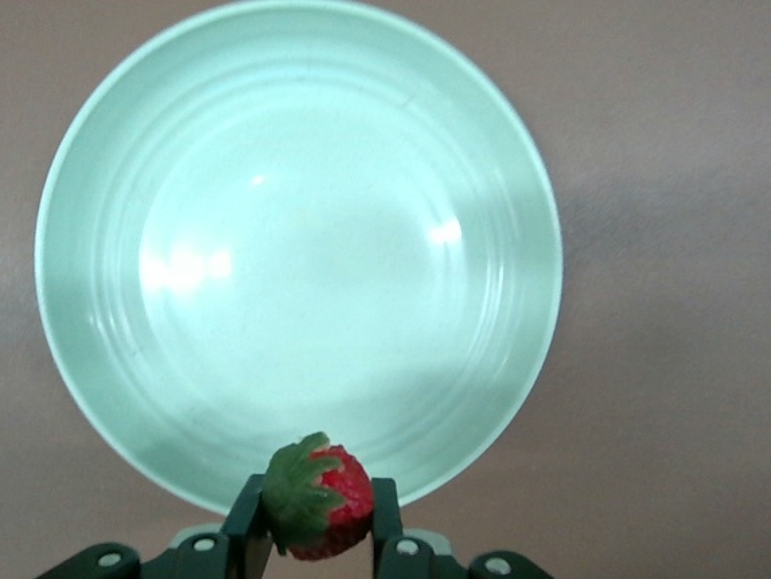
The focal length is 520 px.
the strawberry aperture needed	3.0 centimetres
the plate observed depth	21.6 centimetres
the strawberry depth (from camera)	13.5 centimetres
